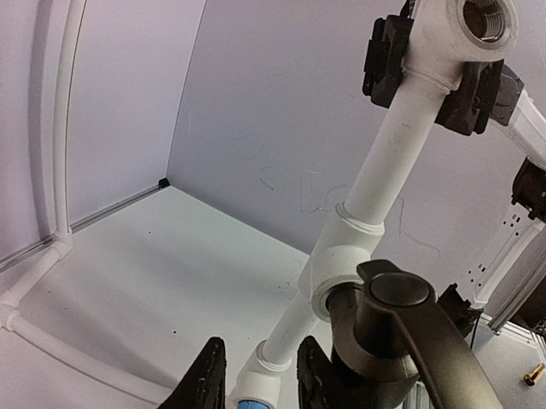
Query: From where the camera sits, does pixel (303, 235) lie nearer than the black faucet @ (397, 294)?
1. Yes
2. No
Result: 2
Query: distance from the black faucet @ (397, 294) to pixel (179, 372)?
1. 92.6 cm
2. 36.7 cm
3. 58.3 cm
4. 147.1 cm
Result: 2
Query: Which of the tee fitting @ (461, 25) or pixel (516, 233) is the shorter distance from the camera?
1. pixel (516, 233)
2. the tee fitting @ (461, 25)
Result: 2
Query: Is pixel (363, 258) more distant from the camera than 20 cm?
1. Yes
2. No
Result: 2
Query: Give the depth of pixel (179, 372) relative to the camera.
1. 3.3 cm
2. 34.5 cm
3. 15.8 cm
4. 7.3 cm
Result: 2
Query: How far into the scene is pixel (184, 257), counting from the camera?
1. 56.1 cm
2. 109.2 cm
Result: 1
